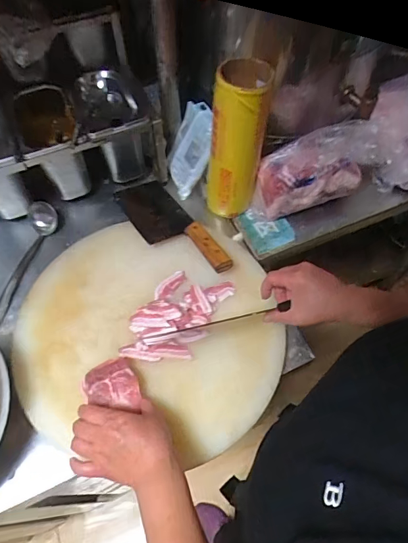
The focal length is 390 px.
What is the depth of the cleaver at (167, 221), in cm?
69.8
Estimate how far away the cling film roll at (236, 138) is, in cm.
65.5
